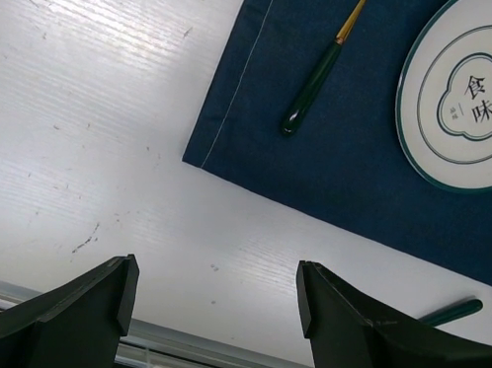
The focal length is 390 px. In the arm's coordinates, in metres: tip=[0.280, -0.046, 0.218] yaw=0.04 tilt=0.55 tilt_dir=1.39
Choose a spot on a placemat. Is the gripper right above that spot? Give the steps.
Placemat: pixel (343, 171)
Going straight down, the gripper lands at: (194, 163)
Offset right in the picture ≈ 0.137 m
Offset up in the picture ≈ -0.009 m
Picture right, in the arm's axes = (cos(yaw), sin(yaw)) = (cos(0.04), sin(0.04)) = (0.999, 0.040)
Picture up, in the arm's axes = (-sin(yaw), cos(yaw)) = (-0.040, 0.999)
Move = offset right · picture right + offset up · picture up = 0.137 · (0.999, 0.040) + (-0.009) · (-0.040, 0.999) = (0.137, -0.004) m
Target = tip + move = (0.280, -0.046) + (0.137, -0.004) = (0.417, -0.050) m
Length of the move = √(0.137² + (-0.004)²) = 0.137 m
Lined up (within 0.02 m)? 0.137 ≥ 0.02, so no
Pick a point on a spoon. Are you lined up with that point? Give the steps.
Spoon: pixel (303, 102)
Going straight down, the gripper lands at: (194, 163)
Offset right in the picture ≈ 0.093 m
Offset up in the picture ≈ 0.052 m
Picture right, in the arm's axes = (cos(yaw), sin(yaw)) = (cos(0.04), sin(0.04)) = (0.999, 0.040)
Picture up, in the arm's axes = (-sin(yaw), cos(yaw)) = (-0.040, 0.999)
Move = offset right · picture right + offset up · picture up = 0.093 · (0.999, 0.040) + 0.052 · (-0.040, 0.999) = (0.091, 0.056) m
Target = tip + move = (0.280, -0.046) + (0.091, 0.056) = (0.371, 0.010) m
Length of the move = √(0.091² + 0.056²) = 0.107 m
Lined up (within 0.02 m)? 0.107 ≥ 0.02, so no
